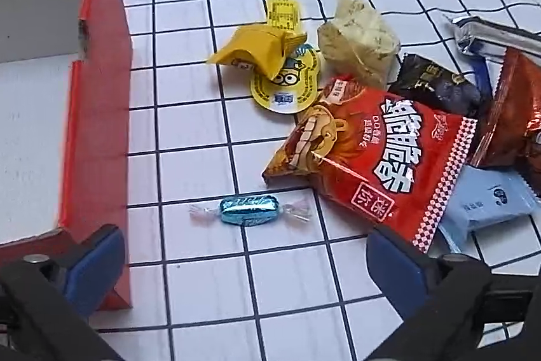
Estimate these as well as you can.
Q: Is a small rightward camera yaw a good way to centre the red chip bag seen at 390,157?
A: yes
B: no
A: A
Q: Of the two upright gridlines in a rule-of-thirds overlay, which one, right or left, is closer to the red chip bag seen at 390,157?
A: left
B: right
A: B
